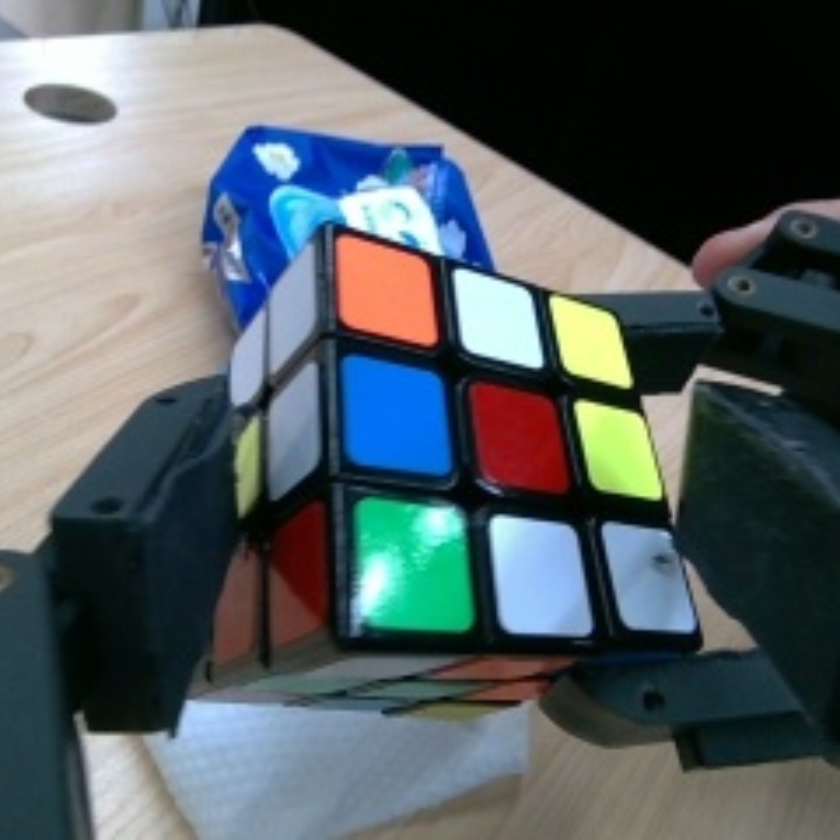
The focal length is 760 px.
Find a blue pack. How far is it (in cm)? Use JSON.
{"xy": [299, 180], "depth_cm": 35.3}
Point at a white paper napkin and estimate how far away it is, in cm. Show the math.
Location: (278, 775)
Opposite edges: (162, 770), (523, 770)
Size in the image = 523 - 162 = 361 px
Physical size: about 10.0 cm
Depth = focal length * physical size / size in the image = 760 * 10.0 / 361 = 21.1 cm
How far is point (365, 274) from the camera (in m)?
0.119
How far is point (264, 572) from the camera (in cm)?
10.9
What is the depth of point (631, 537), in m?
0.108
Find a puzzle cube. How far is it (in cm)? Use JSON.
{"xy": [460, 561], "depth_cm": 10.0}
